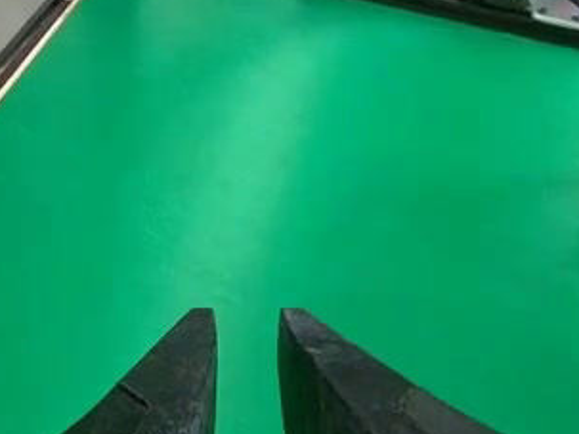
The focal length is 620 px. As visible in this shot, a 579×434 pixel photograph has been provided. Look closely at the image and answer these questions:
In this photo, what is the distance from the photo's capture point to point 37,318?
30.7 cm

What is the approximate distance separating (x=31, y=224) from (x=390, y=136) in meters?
0.259

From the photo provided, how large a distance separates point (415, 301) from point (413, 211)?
0.073m

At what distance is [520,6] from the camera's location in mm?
603

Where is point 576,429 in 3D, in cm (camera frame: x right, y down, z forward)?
(14.4, 10.8, 33.5)

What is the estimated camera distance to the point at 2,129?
39.4 cm

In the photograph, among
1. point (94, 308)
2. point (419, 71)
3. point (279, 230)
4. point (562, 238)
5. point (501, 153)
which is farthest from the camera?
point (419, 71)

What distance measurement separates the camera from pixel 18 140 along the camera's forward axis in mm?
389

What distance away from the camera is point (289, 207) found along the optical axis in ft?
1.308

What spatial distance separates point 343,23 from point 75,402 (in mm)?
408

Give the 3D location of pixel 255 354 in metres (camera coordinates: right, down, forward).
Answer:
(-0.018, 0.071, 0.322)

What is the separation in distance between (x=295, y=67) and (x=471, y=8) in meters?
0.198

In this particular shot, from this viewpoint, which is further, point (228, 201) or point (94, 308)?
point (228, 201)

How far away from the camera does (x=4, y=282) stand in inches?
12.47

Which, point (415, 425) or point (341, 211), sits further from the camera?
point (341, 211)

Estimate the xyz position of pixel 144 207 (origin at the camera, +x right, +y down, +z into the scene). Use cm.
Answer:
(-8.8, -0.6, 37.3)

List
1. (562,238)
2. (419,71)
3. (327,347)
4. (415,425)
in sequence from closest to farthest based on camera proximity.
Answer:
(415,425) < (327,347) < (562,238) < (419,71)

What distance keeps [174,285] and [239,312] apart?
39 millimetres

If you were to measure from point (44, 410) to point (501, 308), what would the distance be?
25.9 cm

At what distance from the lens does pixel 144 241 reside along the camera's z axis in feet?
1.167

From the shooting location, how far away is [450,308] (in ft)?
1.218

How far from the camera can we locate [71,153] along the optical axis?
391 millimetres

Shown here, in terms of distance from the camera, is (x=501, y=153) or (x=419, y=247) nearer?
(x=419, y=247)
